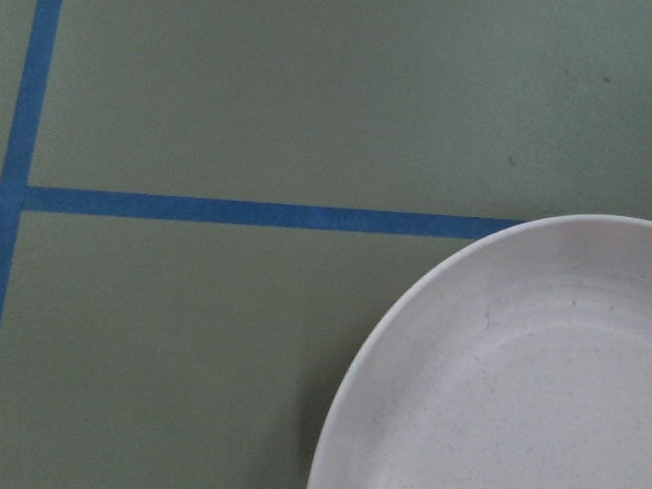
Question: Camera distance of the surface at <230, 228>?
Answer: 19.4 cm

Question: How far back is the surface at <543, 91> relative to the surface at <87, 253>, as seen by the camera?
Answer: 4.5 cm

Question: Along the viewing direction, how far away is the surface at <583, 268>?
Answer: 18.7 cm

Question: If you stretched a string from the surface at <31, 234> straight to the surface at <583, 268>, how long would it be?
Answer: 21.0 cm

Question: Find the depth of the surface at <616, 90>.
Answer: 23.5 cm

